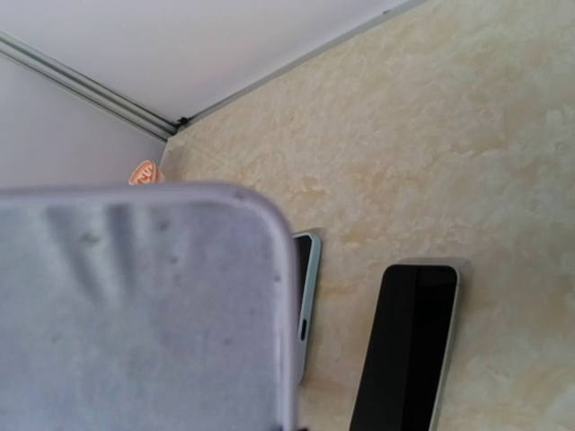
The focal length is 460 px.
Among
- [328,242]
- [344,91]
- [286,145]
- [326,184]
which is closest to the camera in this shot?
[328,242]

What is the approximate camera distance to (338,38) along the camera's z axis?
0.593m

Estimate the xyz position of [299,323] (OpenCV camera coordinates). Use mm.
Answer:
(15, 98, 412)

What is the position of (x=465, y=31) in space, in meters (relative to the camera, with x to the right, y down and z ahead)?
(0.180, -0.181, 0.415)

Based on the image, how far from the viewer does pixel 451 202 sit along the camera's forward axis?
358 mm

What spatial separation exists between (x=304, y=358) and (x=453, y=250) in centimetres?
16.6

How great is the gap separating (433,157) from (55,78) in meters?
0.724

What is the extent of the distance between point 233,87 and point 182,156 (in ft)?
0.500

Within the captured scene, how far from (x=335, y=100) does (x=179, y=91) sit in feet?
1.285

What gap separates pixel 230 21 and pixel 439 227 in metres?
0.442

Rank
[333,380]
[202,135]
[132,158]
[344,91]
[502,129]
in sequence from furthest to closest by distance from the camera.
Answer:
[132,158]
[202,135]
[344,91]
[333,380]
[502,129]

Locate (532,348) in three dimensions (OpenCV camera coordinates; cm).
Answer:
(16.0, 8.6, 26.7)

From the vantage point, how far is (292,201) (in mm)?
516

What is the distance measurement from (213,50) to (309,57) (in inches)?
6.45

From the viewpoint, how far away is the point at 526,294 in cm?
28.4

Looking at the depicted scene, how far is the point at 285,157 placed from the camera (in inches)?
22.11

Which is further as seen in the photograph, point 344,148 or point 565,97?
point 344,148

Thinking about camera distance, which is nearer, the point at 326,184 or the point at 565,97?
the point at 565,97

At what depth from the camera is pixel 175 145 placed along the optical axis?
0.856 meters

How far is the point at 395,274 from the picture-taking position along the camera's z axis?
36.1 centimetres

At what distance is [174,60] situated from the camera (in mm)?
731

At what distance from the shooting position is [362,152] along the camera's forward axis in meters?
0.461

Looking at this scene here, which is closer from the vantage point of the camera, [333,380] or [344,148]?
[333,380]
